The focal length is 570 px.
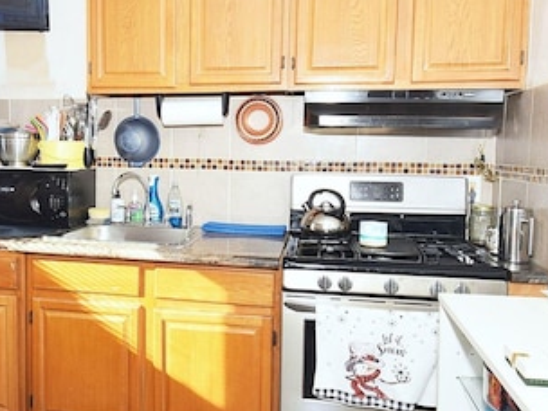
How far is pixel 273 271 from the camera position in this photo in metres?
2.14

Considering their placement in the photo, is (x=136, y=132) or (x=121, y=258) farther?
(x=136, y=132)

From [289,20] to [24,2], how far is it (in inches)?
50.2

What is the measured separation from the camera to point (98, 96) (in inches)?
108

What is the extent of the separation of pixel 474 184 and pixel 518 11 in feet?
2.48

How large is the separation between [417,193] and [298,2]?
99 cm

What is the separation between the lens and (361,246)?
2.38m

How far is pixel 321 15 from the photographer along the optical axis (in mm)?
2370

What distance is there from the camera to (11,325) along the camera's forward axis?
2.27 metres

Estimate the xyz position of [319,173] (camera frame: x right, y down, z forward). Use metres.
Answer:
(0.20, -0.15, 2.67)

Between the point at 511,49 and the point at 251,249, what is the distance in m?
1.28

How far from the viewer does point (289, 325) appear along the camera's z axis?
6.83 ft

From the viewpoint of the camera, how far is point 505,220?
2241mm

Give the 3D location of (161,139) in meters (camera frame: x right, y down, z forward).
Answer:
(-0.57, -0.33, 2.77)

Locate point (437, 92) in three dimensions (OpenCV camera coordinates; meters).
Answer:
(0.64, -0.46, 2.38)

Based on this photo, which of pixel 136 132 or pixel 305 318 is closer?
pixel 305 318

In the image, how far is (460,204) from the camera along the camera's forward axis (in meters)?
2.65

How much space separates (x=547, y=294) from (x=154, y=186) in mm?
1802

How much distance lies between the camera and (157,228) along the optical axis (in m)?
2.74

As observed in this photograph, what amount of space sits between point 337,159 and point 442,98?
0.55 m
